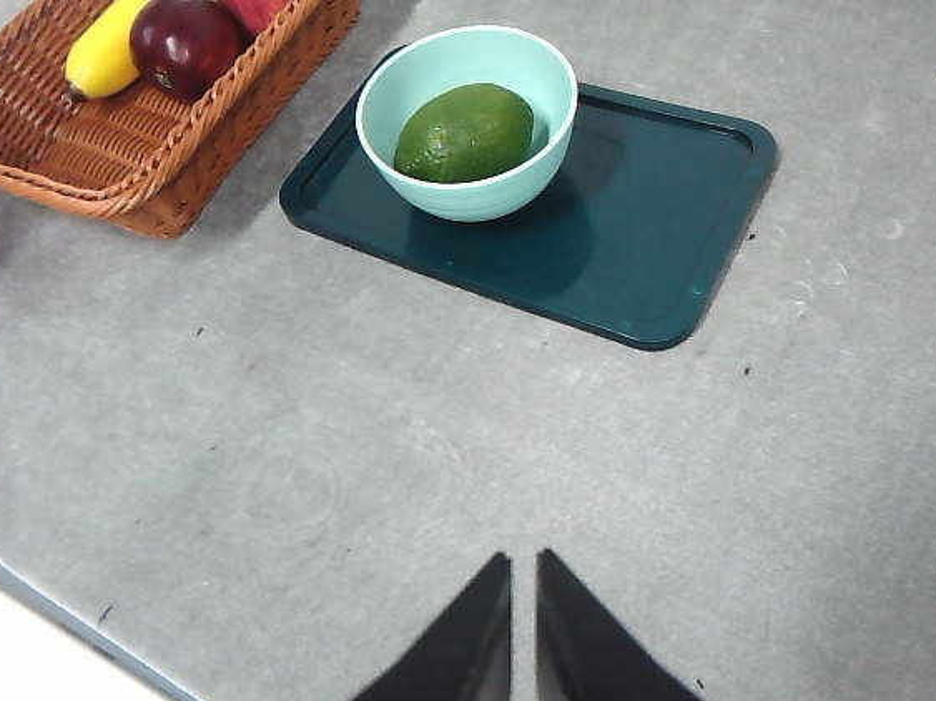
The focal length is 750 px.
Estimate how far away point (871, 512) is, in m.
0.33
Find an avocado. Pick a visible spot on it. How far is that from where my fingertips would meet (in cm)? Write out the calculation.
Where the fingertips would meet: at (526, 576), depth ≈ 12.3 cm
Avocado: at (463, 133), depth ≈ 39.1 cm
Ahead = object depth − fingertip depth = 39.1 − 12.3 = 26.8 cm
Right of the fingertips ≈ -3.1 cm
Down from the fingertips ≈ -16.7 cm
Distance = √(ahead² + right² + down²) = √(26.8² + (-3.1)² + (-16.7)²) = 31.7 cm
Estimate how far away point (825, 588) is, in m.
0.32
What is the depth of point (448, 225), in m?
0.44
